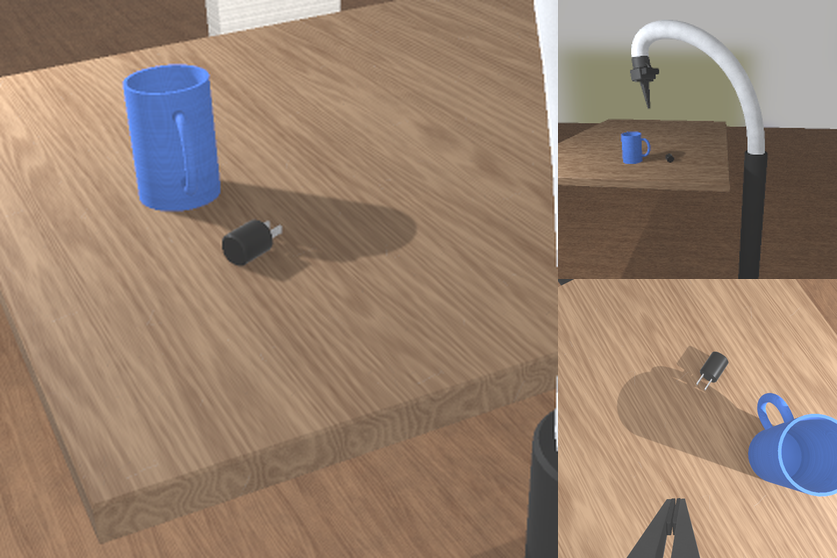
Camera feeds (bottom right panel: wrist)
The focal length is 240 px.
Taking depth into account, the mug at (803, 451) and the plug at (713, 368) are 0.16 m apart.
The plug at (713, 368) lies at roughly 0.30 m from the camera.
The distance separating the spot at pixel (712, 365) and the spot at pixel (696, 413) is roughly 0.07 m.
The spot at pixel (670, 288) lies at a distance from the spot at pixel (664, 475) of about 0.26 m.
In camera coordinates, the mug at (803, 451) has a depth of 0.30 m.
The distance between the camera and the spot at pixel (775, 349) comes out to 0.34 m.
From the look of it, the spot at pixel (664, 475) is 0.30 m from the camera.
